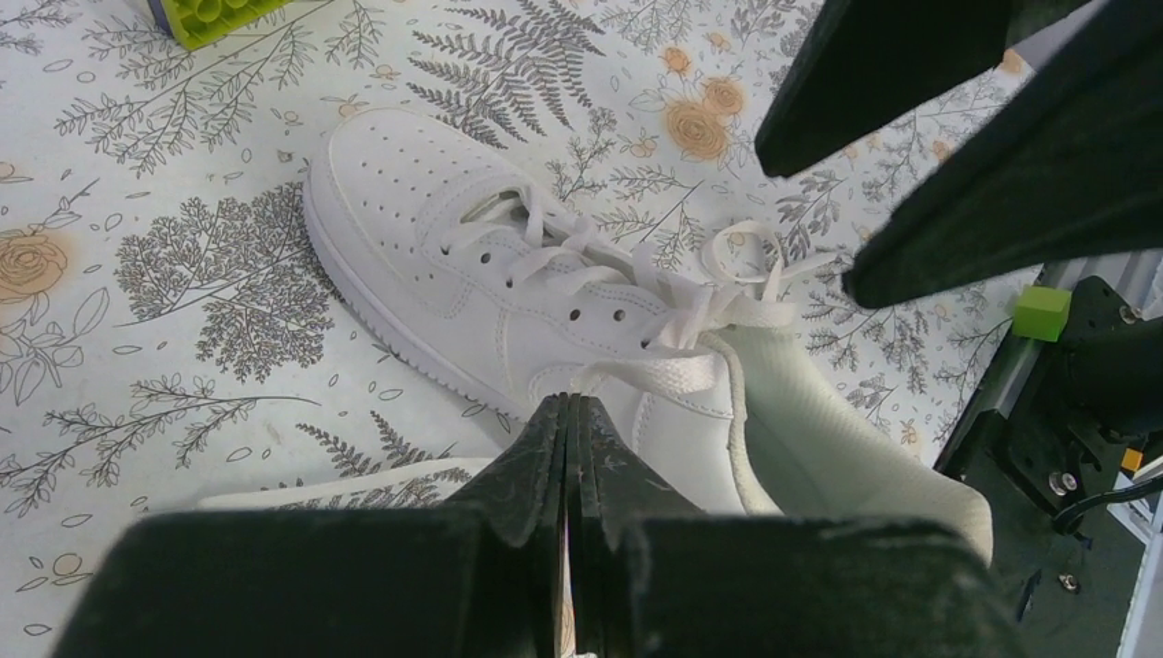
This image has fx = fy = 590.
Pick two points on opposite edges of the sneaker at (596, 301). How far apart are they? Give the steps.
Physical span ≈ 23.7 cm
Endpoints: (311, 167), (883, 437)
Span in the image = √((883 - 311)² + (437 - 167)²) = 633 px
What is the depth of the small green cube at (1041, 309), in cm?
40.1
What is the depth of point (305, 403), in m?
0.238
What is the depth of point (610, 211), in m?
0.322
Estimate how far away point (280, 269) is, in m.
0.254
